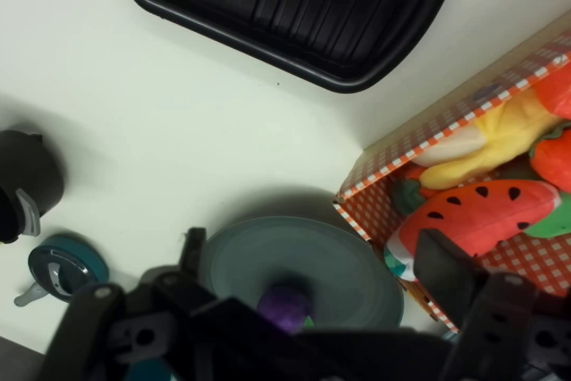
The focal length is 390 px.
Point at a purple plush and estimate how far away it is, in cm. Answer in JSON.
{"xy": [285, 306], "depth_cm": 45.0}
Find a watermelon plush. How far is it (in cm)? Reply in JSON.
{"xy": [482, 212], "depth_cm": 28.5}
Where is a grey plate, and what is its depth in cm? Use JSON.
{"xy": [268, 252], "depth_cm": 48.4}
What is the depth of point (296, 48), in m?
0.343
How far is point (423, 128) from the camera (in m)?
0.304
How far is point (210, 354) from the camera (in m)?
0.096
